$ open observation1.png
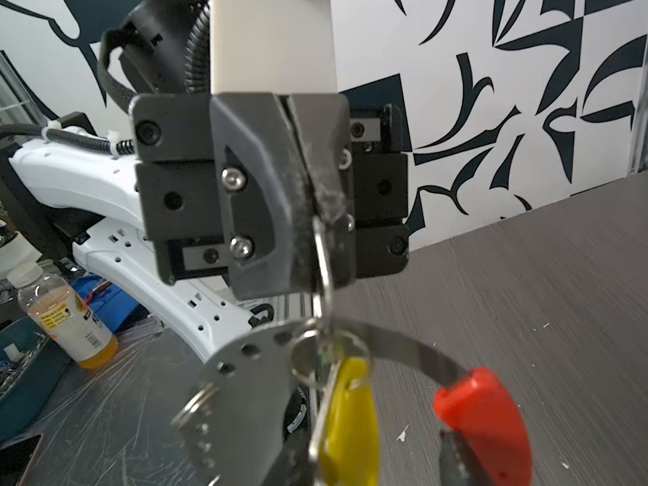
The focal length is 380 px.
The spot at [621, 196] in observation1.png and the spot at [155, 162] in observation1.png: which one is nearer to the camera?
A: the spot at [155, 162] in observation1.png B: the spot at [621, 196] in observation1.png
A
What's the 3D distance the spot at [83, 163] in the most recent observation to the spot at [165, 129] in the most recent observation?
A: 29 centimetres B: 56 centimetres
A
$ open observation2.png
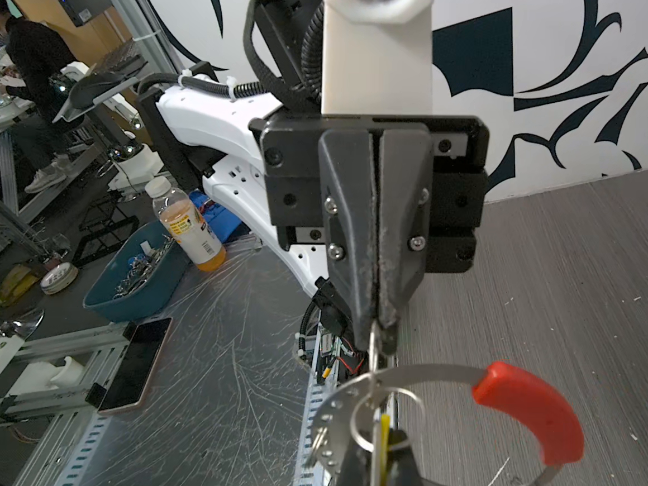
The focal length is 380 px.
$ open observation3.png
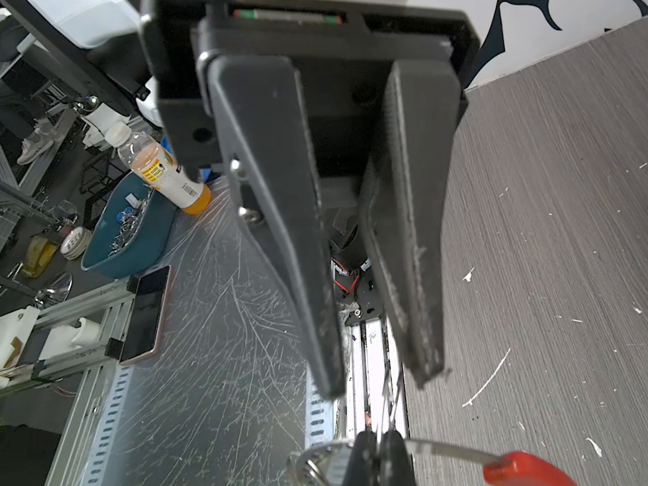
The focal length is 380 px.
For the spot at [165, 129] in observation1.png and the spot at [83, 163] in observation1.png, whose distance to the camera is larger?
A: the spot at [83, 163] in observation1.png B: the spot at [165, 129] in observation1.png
A
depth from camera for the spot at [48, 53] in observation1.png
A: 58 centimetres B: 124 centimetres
A
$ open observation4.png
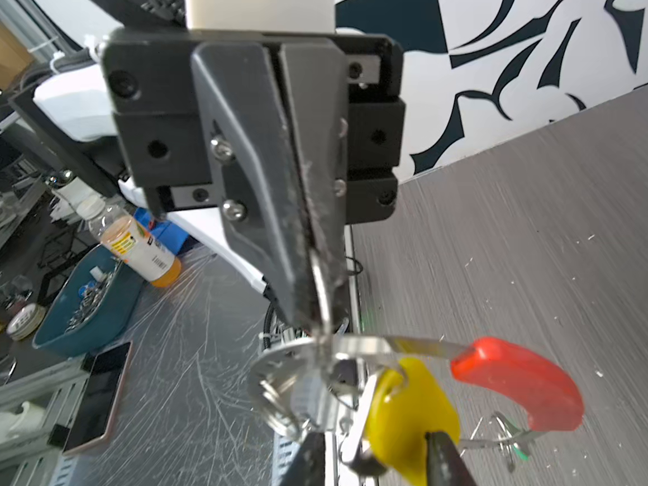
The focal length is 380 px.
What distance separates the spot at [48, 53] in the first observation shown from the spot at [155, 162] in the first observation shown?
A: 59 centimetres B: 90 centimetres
A
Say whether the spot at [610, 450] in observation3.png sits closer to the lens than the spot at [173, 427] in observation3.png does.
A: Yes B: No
A
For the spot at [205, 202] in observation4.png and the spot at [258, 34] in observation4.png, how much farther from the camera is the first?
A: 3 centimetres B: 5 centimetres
A
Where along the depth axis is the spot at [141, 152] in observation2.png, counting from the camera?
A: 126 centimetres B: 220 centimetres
A
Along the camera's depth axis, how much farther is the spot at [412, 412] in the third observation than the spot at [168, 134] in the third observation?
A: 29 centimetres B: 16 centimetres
A
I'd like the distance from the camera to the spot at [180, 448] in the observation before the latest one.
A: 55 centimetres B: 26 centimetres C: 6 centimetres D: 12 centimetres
A
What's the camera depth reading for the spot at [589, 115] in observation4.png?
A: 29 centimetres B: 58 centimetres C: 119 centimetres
B
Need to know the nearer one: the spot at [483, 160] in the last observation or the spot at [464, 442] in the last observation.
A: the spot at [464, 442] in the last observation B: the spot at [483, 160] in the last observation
A
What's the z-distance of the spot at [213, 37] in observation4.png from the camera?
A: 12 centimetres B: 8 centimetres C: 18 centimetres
A
